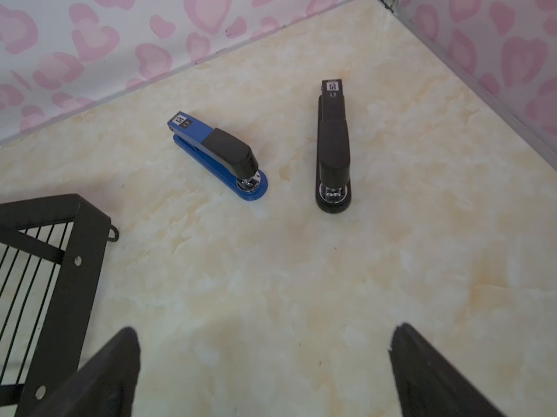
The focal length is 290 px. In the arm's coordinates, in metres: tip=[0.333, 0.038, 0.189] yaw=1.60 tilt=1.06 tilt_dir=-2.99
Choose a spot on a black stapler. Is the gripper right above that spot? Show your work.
Black stapler: at (332, 149)
Where the gripper would land: (307, 366)
Gap right in the picture ≈ 0.044 m
Gap up in the picture ≈ 0.158 m
Picture right, in the arm's axes = (cos(yaw), sin(yaw)) = (cos(1.60), sin(1.60)) = (-0.029, 1.000)
Picture up, in the arm's axes = (-sin(yaw), cos(yaw)) = (-1.000, -0.029)
Move = gap right × picture right + gap up × picture up = 0.044 × (-0.029, 1.000) + 0.158 × (-1.000, -0.029) = (-0.159, 0.039) m
New position = tip + move = (0.333, 0.038) + (-0.159, 0.039) = (0.174, 0.077) m
Length of the move = √((-0.159)² + 0.039²) = 0.164 m
Lined up (within 0.02 m)? 0.164 ≥ 0.02, so no
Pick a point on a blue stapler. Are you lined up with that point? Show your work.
Blue stapler: at (222, 157)
Where the gripper would land: (307, 366)
Gap right in the picture ≈ -0.065 m
Gap up in the picture ≈ 0.170 m
Picture right, in the arm's axes = (cos(yaw), sin(yaw)) = (cos(1.60), sin(1.60)) = (-0.029, 1.000)
Picture up, in the arm's axes = (-sin(yaw), cos(yaw)) = (-1.000, -0.029)
Move = gap right × picture right + gap up × picture up = -0.065 × (-0.029, 1.000) + 0.170 × (-1.000, -0.029) = (-0.168, -0.070) m
New position = tip + move = (0.333, 0.038) + (-0.168, -0.070) = (0.165, -0.032) m
Length of the move = √((-0.168)² + (-0.070)²) = 0.182 m
Lined up (within 0.02 m)? 0.182 ≥ 0.02, so no
